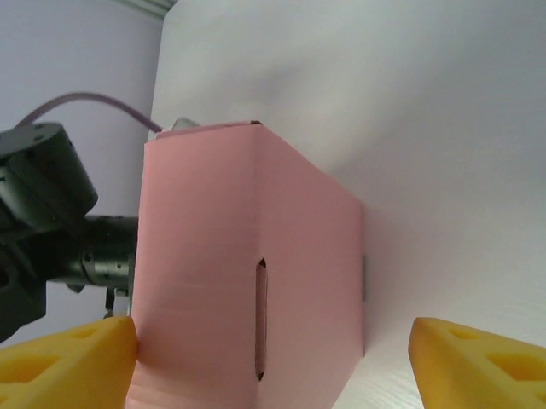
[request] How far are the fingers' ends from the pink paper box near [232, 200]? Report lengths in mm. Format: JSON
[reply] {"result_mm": 39}
